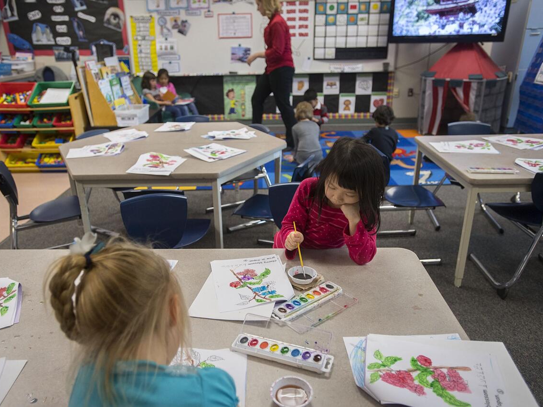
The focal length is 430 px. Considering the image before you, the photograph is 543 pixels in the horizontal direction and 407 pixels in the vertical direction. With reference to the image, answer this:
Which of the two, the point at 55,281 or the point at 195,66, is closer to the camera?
the point at 55,281

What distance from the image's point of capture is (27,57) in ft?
17.9

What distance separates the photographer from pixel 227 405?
0.74 meters

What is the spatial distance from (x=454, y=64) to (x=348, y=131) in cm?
147

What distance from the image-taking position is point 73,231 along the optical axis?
313 centimetres

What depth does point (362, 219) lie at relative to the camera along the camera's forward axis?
1.39m

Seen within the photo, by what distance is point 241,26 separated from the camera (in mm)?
5330

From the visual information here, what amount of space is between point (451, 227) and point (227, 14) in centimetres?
382

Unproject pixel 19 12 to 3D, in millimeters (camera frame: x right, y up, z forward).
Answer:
(-3216, 2447, 5375)

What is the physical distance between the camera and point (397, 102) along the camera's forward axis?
19.0ft

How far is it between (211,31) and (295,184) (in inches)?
157

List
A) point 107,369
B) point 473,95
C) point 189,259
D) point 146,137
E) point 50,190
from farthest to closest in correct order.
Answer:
point 473,95 > point 50,190 > point 146,137 > point 189,259 > point 107,369

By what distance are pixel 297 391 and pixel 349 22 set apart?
5.23 m

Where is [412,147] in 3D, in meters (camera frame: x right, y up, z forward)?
(1.62, 0.64, 4.92)

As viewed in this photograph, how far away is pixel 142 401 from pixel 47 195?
3.56 meters

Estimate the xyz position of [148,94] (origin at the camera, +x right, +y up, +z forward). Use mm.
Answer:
(-1457, 1287, 5003)

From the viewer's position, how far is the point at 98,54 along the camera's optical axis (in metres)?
5.48

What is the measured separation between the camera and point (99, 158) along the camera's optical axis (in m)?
2.41

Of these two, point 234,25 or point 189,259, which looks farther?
point 234,25

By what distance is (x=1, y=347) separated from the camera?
1.03m

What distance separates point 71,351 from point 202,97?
520cm

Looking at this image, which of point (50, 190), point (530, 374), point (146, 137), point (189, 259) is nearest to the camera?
point (189, 259)

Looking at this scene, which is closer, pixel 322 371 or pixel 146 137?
pixel 322 371
